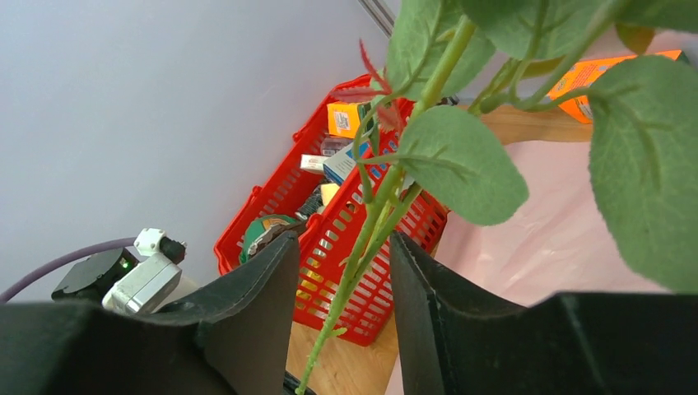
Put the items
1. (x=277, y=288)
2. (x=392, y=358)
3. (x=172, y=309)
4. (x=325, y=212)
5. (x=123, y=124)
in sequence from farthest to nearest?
(x=123, y=124), (x=392, y=358), (x=325, y=212), (x=277, y=288), (x=172, y=309)

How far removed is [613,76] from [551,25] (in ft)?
0.060

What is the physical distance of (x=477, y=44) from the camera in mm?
104

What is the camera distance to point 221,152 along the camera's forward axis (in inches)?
28.30

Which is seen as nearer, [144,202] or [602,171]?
[602,171]

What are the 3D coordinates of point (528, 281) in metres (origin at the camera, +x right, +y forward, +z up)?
(0.244, 0.469, -0.114)

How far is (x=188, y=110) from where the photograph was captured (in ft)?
2.223

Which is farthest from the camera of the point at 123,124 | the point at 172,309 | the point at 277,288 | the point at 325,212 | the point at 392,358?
the point at 123,124

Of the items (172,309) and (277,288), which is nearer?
(172,309)

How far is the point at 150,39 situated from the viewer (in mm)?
627

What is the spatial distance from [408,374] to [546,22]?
0.099 m

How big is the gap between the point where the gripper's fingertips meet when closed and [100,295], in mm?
256

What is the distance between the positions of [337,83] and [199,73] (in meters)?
0.285

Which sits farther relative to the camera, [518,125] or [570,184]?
[518,125]

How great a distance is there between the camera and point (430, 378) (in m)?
0.076

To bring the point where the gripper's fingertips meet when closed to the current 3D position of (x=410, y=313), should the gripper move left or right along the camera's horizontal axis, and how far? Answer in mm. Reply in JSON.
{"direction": "right", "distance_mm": 24}

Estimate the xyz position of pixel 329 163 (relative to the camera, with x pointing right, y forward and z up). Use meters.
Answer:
(-0.026, 0.581, 0.053)

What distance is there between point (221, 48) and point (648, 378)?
2.495 feet

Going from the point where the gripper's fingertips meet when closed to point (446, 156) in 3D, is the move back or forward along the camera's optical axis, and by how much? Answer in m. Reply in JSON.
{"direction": "back", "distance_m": 0.054}

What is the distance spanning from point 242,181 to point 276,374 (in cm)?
68.0

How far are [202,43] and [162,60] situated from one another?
0.079 m

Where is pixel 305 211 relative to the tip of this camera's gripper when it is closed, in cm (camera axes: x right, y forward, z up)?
(-7.1, 53.8, -1.2)

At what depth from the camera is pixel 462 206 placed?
0.094m

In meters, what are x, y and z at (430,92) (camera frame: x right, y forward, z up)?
(0.027, 0.111, 0.032)

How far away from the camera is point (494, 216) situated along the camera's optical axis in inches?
3.39

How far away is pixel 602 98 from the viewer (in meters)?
0.081

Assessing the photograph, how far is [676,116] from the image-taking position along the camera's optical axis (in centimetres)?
7.1
